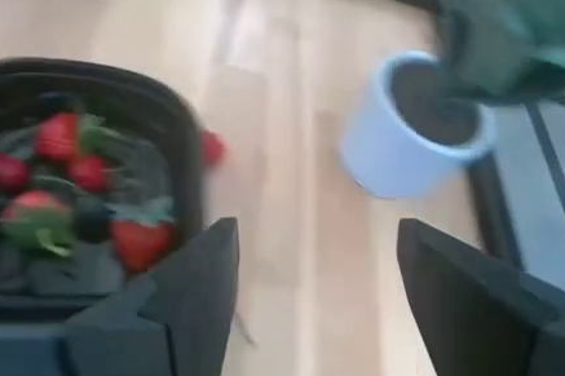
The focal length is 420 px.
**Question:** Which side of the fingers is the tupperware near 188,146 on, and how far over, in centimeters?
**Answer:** left by 6.1cm

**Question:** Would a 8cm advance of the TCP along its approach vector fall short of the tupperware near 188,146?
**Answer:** yes

